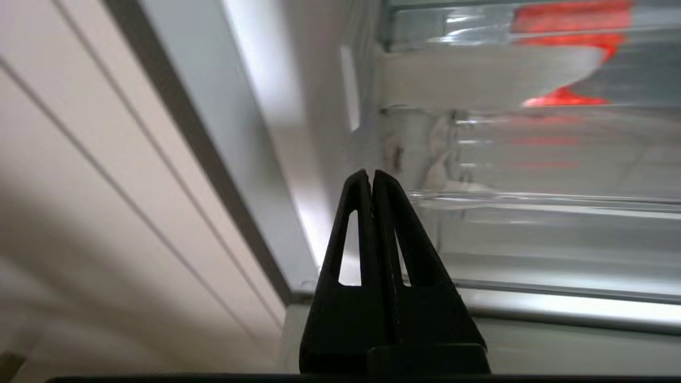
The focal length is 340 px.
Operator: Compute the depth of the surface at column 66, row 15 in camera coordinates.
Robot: The camera is 143 millimeters from the surface at column 66, row 15.
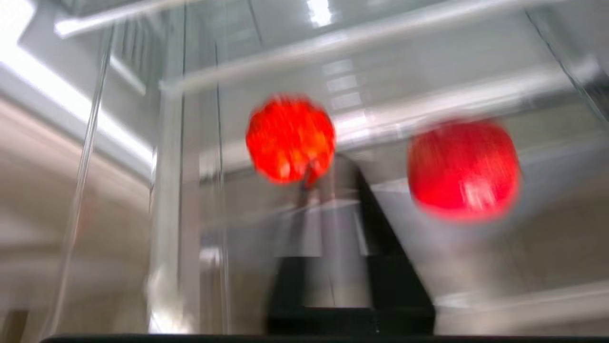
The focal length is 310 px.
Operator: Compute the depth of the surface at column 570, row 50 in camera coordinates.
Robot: The camera is 340 millimeters from the surface at column 570, row 50.
